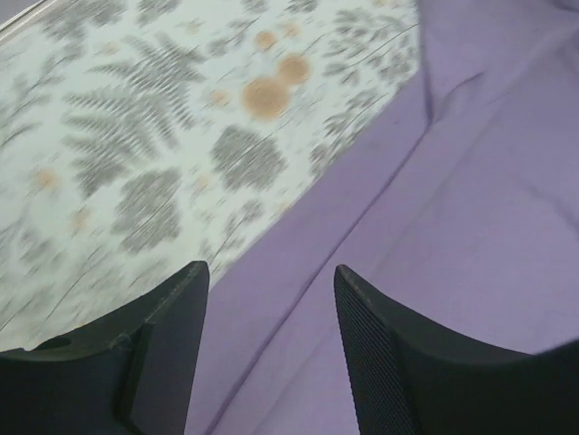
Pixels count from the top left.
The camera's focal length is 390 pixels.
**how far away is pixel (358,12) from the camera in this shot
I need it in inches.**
~15.2 in

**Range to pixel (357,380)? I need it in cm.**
~11.0 cm

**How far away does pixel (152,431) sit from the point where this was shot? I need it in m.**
~0.083 m

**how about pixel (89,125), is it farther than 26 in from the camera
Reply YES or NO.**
NO

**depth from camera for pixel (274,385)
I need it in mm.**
~301 mm

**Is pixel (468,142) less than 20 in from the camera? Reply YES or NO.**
YES

